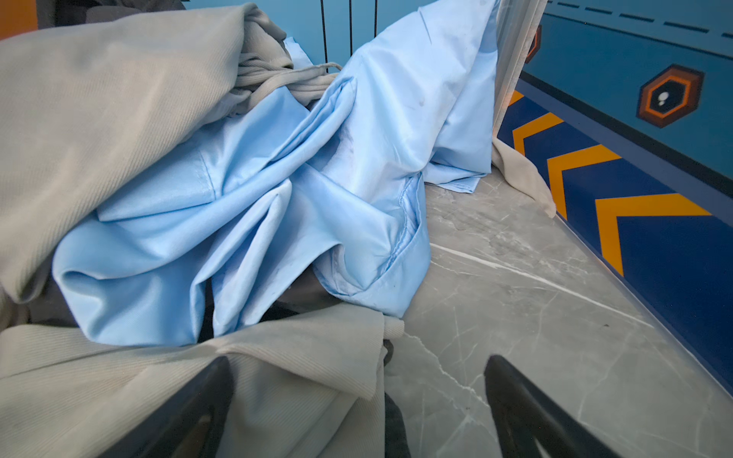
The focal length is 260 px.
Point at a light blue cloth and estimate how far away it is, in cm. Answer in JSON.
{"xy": [288, 186], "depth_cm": 15.1}
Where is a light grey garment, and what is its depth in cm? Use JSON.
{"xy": [80, 390], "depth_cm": 10.0}
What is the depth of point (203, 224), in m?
0.14
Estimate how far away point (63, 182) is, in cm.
11.1
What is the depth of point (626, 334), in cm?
18.9
